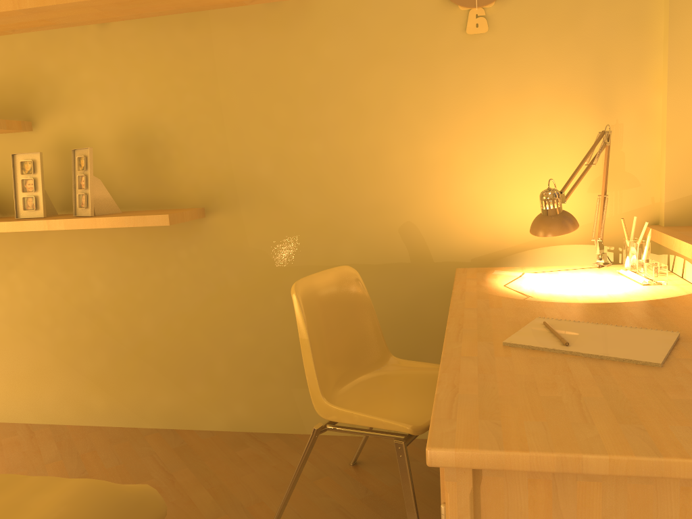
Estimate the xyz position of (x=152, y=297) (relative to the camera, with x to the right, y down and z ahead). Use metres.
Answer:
(-0.83, 0.16, 2.58)

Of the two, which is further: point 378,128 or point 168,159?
point 168,159

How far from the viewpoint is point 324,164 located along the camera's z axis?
2.32 m

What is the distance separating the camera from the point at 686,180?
2021 millimetres

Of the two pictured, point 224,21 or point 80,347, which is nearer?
point 224,21

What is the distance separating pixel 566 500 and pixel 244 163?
1849 millimetres

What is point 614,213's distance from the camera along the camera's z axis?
2136 mm

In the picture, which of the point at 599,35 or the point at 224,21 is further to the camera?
the point at 224,21

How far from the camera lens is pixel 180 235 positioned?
2501 millimetres

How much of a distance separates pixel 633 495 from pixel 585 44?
169cm

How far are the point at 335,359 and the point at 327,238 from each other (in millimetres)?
631

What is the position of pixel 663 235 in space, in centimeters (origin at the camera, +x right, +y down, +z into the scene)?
(101, -8, 191)

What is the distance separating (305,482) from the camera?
7.04 ft

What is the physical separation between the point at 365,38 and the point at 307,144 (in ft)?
1.47

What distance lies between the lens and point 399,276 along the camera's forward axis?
234cm

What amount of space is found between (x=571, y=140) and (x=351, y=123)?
2.63ft

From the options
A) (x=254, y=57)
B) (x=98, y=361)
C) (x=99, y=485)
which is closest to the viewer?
(x=99, y=485)

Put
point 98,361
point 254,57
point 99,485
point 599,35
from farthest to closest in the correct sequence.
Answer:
point 98,361 > point 254,57 > point 599,35 > point 99,485

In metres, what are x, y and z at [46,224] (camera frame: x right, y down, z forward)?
(-1.14, -0.13, 2.28)

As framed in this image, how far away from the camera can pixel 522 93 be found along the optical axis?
7.00 feet

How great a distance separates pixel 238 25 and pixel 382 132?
69 centimetres

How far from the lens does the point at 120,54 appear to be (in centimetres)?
242

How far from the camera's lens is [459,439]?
0.85m
